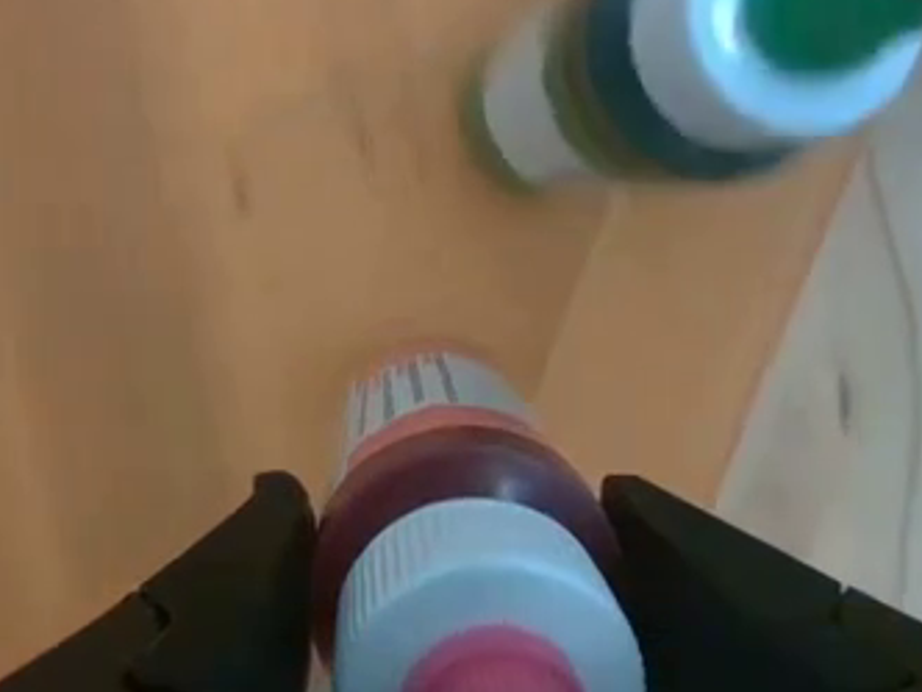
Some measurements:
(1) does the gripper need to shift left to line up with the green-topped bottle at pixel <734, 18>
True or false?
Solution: False
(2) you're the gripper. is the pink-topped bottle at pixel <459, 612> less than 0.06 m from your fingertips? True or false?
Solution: True
